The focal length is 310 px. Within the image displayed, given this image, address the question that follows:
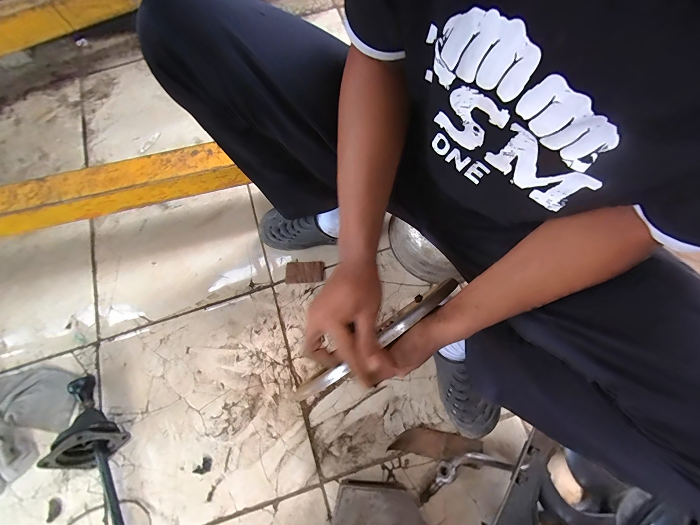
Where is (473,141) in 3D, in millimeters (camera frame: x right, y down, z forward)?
(123, -121, 306)

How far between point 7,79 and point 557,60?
1.282m

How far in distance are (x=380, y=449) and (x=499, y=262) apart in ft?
1.427

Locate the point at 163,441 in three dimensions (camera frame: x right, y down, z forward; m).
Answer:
(-0.362, 0.347, 0.594)

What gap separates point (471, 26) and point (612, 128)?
124 millimetres

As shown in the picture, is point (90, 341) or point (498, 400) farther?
point (90, 341)

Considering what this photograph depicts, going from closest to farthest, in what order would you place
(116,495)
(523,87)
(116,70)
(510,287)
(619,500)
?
(523,87), (510,287), (619,500), (116,495), (116,70)

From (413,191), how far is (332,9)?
76.2 centimetres

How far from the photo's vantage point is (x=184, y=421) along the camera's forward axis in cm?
60.5

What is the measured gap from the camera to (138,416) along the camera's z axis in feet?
1.997

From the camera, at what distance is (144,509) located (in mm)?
551

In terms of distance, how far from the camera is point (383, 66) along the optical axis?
0.339 m

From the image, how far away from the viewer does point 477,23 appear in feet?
0.729

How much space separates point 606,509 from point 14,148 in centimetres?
149.9

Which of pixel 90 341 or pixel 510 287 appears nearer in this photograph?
pixel 510 287

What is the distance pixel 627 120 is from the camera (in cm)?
20.2

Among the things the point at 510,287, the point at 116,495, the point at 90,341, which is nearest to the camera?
the point at 510,287

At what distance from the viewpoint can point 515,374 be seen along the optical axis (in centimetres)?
44.2

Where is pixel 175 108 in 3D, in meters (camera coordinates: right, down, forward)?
(-0.477, -0.421, 0.835)

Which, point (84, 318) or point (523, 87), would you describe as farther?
point (84, 318)

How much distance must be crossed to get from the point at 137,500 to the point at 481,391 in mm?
654

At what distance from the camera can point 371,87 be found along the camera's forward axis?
1.137ft

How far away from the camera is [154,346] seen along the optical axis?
2.138 feet
